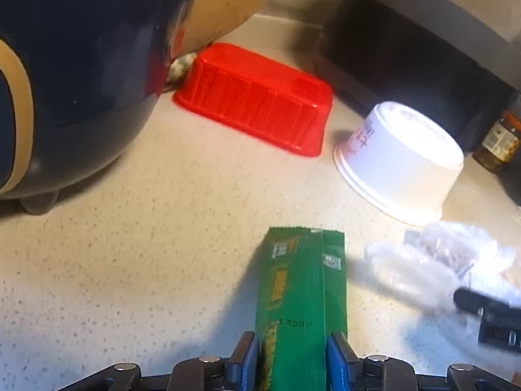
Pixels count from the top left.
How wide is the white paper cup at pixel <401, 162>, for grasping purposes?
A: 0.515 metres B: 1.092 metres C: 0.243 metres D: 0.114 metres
D

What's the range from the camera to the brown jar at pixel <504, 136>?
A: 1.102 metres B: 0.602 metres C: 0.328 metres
B

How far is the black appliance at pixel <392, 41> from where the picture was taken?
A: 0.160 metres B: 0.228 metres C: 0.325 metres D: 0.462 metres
D

